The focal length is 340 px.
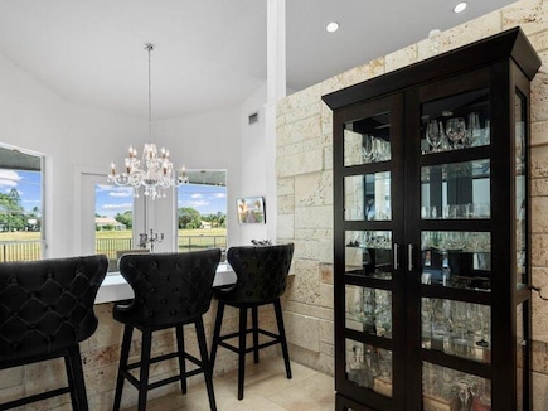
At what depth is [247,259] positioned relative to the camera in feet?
7.85

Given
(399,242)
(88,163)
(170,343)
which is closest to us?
(399,242)

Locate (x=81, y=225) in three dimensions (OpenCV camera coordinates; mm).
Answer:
(-3064, 343, 6145)

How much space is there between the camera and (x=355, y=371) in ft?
6.63

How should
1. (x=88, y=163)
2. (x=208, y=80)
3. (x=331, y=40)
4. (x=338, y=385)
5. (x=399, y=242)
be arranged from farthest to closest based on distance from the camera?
(x=88, y=163) > (x=208, y=80) > (x=331, y=40) > (x=338, y=385) > (x=399, y=242)

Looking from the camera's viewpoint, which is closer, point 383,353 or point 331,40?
point 383,353

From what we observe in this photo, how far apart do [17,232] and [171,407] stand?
4072 mm

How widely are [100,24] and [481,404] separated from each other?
15.5ft

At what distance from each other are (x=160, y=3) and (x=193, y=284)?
294 cm

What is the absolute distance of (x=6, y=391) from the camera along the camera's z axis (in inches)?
80.2

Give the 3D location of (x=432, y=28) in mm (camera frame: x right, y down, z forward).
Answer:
(1901, -2094, 3940)

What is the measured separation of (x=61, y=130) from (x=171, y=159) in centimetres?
168

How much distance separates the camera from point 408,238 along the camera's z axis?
170 centimetres

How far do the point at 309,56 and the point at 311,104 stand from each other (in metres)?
2.10

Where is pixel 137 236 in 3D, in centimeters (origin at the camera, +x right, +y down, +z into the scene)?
(-239, 58, 665)

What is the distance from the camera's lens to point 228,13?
12.5ft

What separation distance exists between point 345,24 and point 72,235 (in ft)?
16.9

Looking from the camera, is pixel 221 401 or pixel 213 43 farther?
pixel 213 43

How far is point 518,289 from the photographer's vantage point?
1402 millimetres

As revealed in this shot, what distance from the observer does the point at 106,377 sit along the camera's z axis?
7.64 feet

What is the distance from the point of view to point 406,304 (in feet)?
5.57

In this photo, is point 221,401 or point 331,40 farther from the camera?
point 331,40

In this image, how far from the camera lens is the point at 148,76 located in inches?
208
